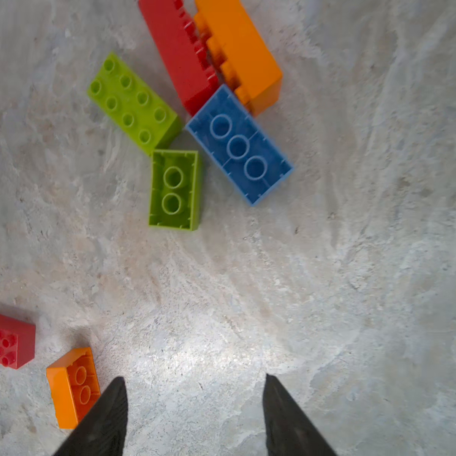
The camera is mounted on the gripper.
To line up with the gripper, the orange lego brick near (241,56) should be shifted sideways, as seen in the image, to the left.
Out of the lime brick near (120,92) and the blue brick near (224,127), the one positioned closer to the gripper's fingertips is the blue brick.
The way the blue brick near (224,127) must go, vertically in the frame, to land at the orange lego brick near (241,56) is up.
